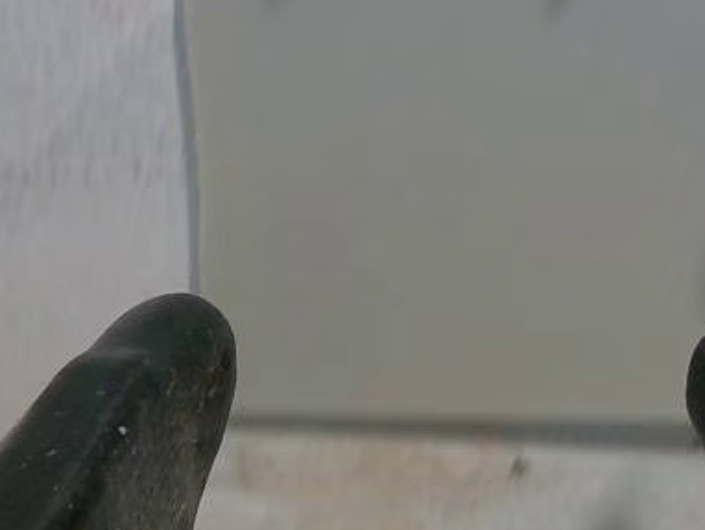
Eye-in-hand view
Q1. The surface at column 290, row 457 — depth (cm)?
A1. 19.9

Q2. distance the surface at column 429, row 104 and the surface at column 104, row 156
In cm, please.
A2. 7.5

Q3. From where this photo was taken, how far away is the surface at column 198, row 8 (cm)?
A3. 16.3

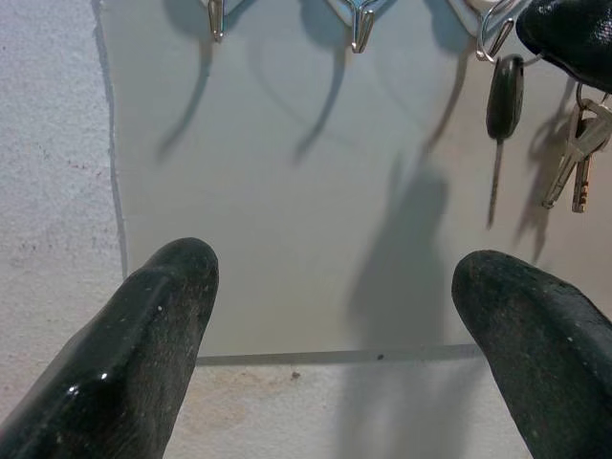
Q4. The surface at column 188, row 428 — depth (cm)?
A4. 21.6

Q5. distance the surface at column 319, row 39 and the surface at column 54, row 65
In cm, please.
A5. 10.9

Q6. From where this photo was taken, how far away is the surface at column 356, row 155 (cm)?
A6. 18.1

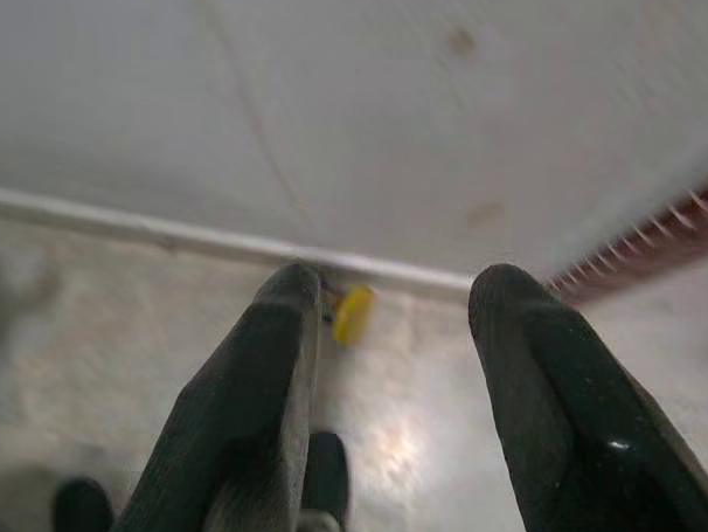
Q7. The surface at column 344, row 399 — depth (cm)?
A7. 62.2

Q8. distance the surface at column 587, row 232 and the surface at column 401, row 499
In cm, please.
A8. 42.9

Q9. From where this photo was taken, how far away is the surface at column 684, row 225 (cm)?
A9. 27.5

